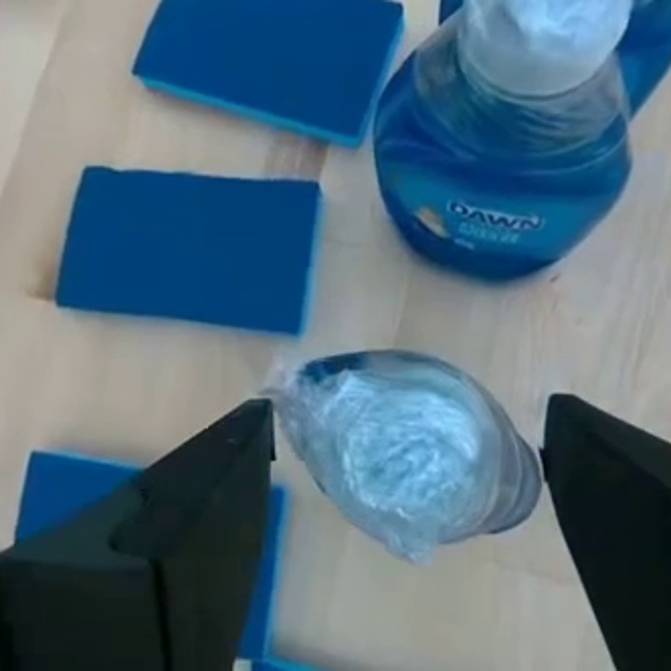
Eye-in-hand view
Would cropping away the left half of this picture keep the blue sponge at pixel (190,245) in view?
no
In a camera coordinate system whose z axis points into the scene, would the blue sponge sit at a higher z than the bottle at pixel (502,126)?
yes
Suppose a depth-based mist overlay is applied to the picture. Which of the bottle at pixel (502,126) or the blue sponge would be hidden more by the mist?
the blue sponge
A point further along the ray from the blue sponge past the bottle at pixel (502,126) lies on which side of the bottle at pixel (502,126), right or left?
right
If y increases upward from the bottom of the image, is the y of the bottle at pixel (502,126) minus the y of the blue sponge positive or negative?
positive
